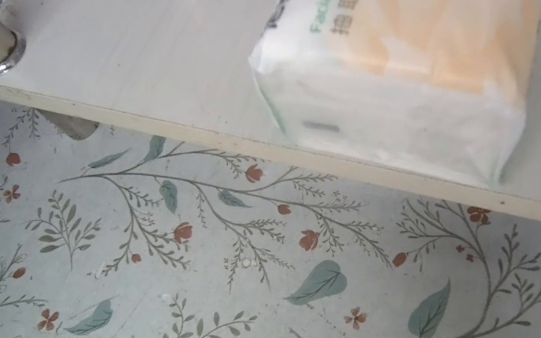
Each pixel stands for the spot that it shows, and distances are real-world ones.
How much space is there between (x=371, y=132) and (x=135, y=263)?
17.5 centimetres

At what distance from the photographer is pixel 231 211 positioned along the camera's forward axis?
25.8 centimetres

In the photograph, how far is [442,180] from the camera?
0.517ft

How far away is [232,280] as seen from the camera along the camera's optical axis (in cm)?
23.7

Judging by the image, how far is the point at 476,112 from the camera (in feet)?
0.373

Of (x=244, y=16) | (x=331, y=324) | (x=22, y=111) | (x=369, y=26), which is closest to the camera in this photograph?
(x=369, y=26)

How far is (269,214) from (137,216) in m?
0.086

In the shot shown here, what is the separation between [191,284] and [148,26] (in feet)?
0.440

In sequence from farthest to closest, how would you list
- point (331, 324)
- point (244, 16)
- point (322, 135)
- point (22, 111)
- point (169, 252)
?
point (22, 111) → point (169, 252) → point (244, 16) → point (331, 324) → point (322, 135)

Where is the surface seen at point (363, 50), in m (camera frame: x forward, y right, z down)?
(0.123, 0.028, -0.032)

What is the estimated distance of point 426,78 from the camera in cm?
11.5

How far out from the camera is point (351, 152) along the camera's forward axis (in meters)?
0.165

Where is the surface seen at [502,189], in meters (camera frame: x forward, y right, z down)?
(0.149, 0.092, 0.007)

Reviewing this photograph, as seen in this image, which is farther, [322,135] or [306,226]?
[306,226]

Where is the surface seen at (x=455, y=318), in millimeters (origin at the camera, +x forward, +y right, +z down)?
(190, 95, 71)

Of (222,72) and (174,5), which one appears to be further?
(174,5)

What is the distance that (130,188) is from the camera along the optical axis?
0.288 m

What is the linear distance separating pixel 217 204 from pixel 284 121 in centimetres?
11.1

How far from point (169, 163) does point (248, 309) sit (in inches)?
4.34

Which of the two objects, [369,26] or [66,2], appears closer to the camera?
[369,26]

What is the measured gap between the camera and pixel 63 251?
11.03 inches

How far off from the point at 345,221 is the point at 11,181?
9.21 inches

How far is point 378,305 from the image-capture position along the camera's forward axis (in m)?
0.205
